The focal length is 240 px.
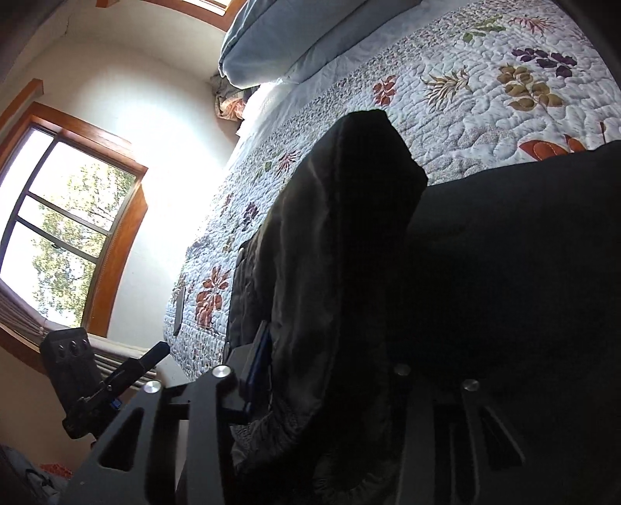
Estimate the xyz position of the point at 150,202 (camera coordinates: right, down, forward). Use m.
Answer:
(-1.079, -0.418, 1.323)

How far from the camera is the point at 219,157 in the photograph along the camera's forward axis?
5.624 ft

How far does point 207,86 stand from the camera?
64.92 inches

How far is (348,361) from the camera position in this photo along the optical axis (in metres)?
0.070

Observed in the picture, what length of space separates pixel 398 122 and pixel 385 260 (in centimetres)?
27.2

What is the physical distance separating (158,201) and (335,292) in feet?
5.643

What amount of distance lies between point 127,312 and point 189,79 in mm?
2085

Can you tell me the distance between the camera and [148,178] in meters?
1.314

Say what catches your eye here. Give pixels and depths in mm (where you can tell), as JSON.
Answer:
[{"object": "window", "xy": [58, 241]}, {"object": "pants", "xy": [349, 253], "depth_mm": 69}]

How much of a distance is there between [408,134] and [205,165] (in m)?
1.787

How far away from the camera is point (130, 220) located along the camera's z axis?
122.0 centimetres

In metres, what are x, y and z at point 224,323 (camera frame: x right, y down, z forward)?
(-0.152, 0.105, 0.397)

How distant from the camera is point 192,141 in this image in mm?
1557

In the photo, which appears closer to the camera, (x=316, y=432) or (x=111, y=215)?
(x=316, y=432)

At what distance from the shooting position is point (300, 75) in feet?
2.298

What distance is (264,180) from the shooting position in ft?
1.838

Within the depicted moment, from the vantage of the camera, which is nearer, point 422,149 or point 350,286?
point 350,286

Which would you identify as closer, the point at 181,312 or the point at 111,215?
the point at 181,312
